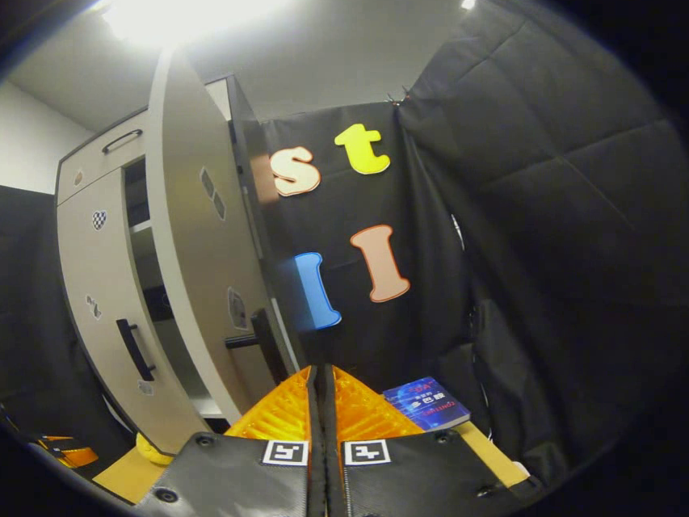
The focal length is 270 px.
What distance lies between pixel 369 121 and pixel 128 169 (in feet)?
3.068

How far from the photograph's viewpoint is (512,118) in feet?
1.462

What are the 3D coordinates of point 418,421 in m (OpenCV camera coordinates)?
(0.196, 0.460, 0.518)

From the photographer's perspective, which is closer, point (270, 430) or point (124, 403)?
point (270, 430)

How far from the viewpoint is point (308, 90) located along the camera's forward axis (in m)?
0.948

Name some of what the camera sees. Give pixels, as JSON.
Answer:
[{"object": "white ceiling", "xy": [319, 51]}]

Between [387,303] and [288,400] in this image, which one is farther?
[387,303]

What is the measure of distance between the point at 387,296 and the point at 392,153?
2.111ft

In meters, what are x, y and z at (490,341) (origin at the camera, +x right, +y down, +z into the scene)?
(0.554, 0.346, 0.822)

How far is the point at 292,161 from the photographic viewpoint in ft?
2.911

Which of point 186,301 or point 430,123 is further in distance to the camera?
point 430,123

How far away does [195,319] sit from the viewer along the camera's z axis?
127 millimetres

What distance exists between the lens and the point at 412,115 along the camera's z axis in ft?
2.911

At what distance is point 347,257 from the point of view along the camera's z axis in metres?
0.917

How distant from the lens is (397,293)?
3.093 feet

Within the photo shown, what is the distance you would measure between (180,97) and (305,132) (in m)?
0.868

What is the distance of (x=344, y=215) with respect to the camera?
923 millimetres

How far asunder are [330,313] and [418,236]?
46.3 centimetres
